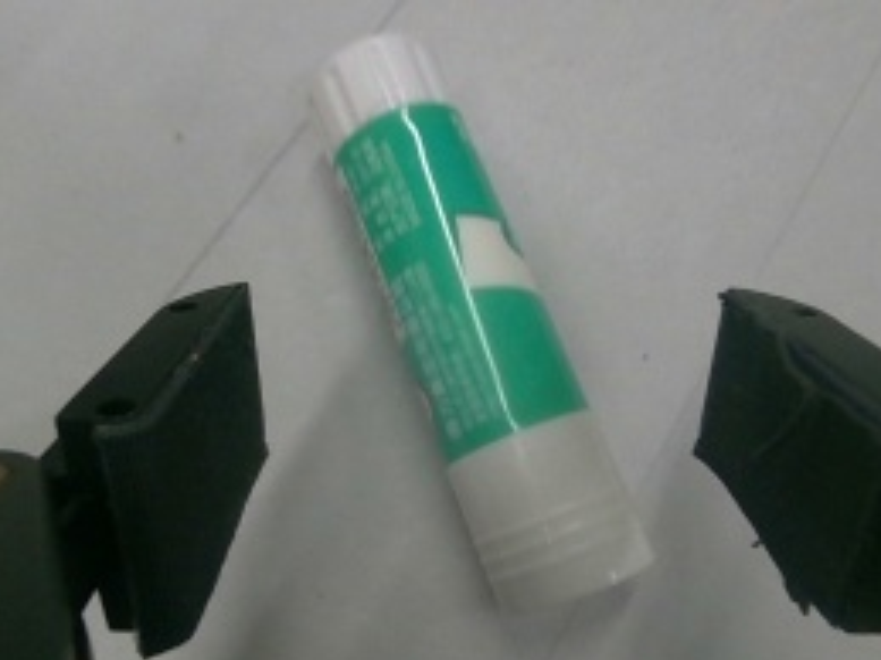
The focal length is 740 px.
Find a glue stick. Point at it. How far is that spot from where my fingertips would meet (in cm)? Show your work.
Where the fingertips would meet: pixel (468, 376), depth ≈ 10.8 cm
Glue stick: pixel (477, 321), depth ≈ 11.1 cm
Ahead = object depth − fingertip depth = 11.1 − 10.8 = 0.3 cm
Right of the fingertips ≈ 0.2 cm
Down from the fingertips ≈ -0.9 cm
Straight-line distance = √(ahead² + right² + down²) = √(0.3² + 0.2² + (-0.9)²) = 1.0 cm
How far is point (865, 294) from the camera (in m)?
0.145
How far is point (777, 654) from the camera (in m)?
0.129
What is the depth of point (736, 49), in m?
0.156
